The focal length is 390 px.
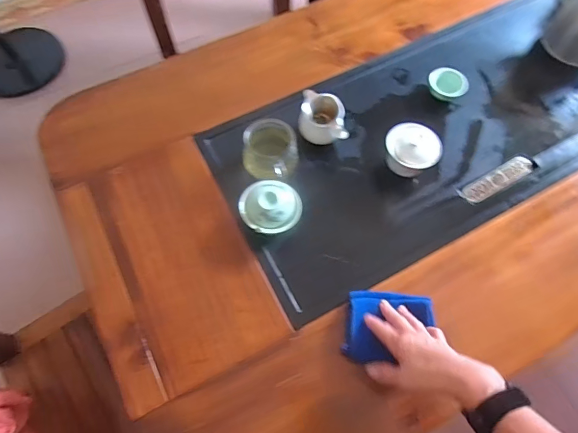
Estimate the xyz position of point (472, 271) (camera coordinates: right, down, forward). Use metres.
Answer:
(0.287, 0.086, 0.619)

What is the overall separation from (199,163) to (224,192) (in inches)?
2.94

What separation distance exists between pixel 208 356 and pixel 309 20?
2.202 ft

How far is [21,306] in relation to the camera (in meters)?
1.391

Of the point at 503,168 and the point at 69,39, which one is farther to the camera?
the point at 69,39

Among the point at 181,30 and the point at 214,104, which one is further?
the point at 181,30

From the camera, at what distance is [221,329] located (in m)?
0.585

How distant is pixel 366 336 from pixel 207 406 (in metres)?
0.240

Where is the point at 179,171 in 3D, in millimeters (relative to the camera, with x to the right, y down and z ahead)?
(-191, -79, 687)

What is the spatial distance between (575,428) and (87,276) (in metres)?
1.361

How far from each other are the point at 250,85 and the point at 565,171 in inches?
23.64

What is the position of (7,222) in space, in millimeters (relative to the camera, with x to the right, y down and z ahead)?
(-1033, 23, 1450)

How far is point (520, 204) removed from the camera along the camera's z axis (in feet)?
2.207

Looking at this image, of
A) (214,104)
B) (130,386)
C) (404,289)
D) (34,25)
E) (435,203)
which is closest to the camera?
(130,386)

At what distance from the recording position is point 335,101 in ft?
2.208

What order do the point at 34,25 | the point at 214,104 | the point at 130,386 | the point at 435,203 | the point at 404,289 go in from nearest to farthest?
the point at 130,386 → the point at 404,289 → the point at 435,203 → the point at 214,104 → the point at 34,25

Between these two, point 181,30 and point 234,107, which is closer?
point 234,107

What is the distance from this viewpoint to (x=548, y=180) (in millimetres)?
699

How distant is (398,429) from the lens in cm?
52.9

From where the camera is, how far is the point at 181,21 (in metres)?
1.562

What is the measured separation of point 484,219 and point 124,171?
24.61 inches

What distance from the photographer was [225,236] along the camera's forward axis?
63.5cm

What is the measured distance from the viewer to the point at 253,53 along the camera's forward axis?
2.611ft
